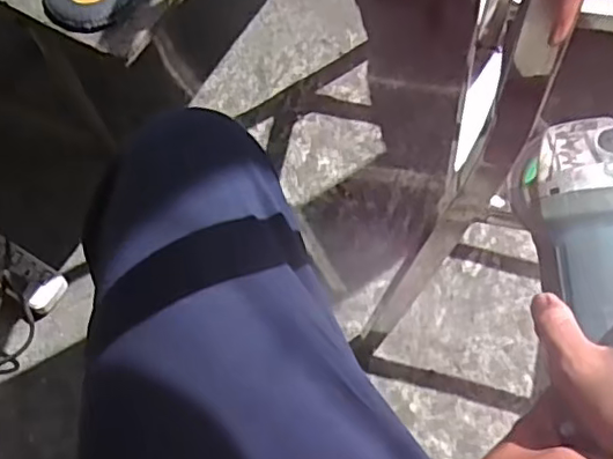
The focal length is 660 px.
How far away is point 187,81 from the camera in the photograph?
3.603 ft

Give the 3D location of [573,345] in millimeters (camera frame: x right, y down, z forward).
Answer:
(138, 61, 360)

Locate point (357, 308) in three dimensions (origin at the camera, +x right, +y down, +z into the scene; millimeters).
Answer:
(72, 113, 953)

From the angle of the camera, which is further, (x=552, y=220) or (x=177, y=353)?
(x=552, y=220)

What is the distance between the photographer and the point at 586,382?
1.136 ft

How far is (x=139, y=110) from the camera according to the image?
1.029 metres

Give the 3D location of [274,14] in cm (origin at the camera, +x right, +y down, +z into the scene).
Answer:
(-5.7, -37.2, 116.4)

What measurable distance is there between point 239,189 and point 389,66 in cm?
77.0

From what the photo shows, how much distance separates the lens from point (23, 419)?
0.867 metres

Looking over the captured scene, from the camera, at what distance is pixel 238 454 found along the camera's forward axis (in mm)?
352

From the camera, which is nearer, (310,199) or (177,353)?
(177,353)

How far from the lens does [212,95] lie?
1.082m

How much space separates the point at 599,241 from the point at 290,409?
0.198 m

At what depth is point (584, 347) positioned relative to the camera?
14.08 inches

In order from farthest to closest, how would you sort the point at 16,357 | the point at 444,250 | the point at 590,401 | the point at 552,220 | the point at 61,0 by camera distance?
the point at 16,357 → the point at 61,0 → the point at 444,250 → the point at 552,220 → the point at 590,401

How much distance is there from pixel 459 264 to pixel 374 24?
1.456 feet

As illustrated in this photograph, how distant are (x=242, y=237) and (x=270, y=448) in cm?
12.4

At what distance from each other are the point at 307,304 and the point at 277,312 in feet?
0.070

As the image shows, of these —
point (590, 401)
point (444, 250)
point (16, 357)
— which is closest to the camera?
point (590, 401)

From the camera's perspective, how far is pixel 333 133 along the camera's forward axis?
1068mm

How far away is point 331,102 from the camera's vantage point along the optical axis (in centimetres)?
109.1

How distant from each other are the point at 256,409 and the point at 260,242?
0.331 feet

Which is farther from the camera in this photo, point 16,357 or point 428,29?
point 428,29
